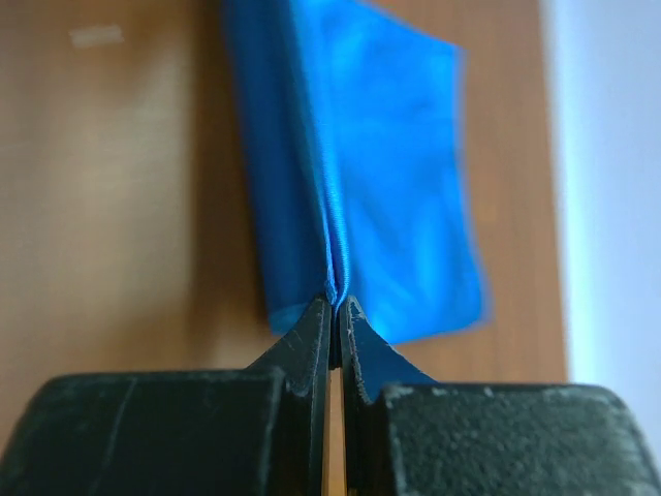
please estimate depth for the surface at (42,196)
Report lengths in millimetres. 167 millimetres
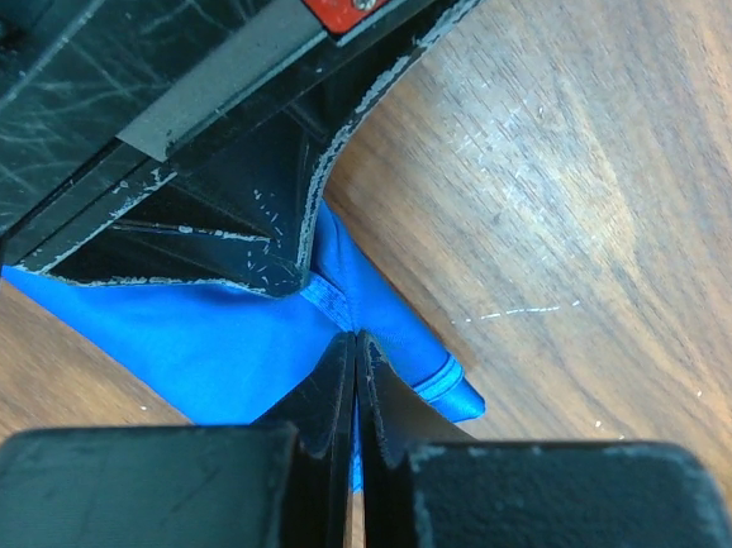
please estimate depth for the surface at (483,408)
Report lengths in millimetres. 175 millimetres
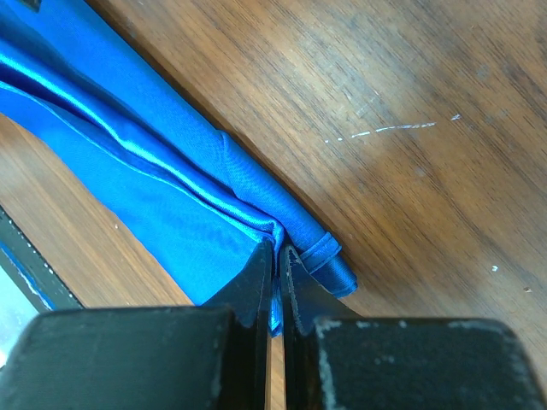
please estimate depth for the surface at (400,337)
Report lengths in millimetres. 32 millimetres
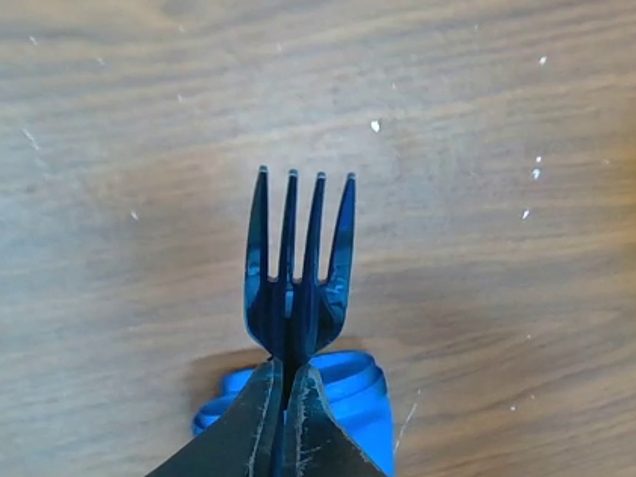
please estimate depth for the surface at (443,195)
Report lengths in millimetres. 275 millimetres
